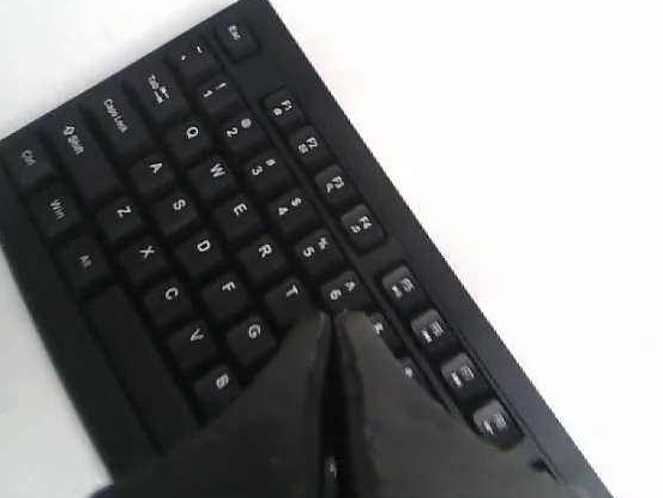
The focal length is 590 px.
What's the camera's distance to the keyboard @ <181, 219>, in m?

Around 0.221 m

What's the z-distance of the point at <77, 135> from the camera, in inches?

Around 9.0 in

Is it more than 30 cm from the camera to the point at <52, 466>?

No

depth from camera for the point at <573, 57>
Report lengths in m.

Around 0.253 m

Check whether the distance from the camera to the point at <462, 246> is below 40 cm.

Yes

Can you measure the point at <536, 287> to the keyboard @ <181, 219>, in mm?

Around 140 mm

